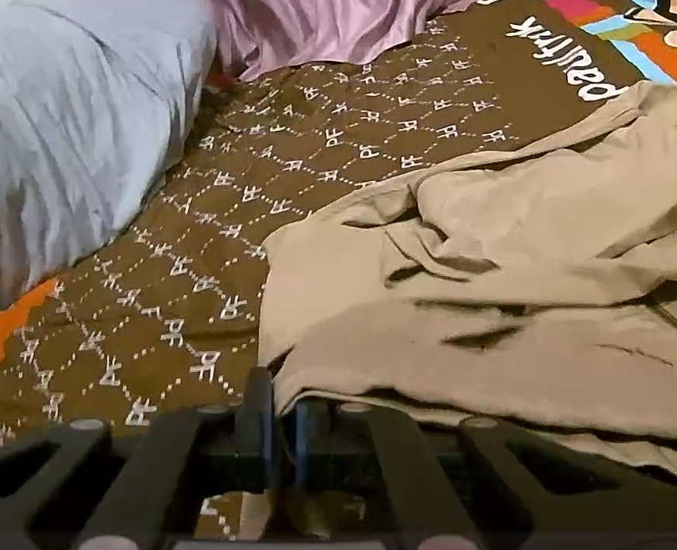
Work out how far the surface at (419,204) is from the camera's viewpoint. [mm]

Roughly 501 millimetres from the viewpoint.

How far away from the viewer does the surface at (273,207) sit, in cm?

Looks like 70.4 centimetres.

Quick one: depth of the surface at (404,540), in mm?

Close to 65 millimetres.

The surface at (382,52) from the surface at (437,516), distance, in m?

approx 1.093 metres

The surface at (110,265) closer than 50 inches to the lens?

yes

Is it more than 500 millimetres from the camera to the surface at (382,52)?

yes

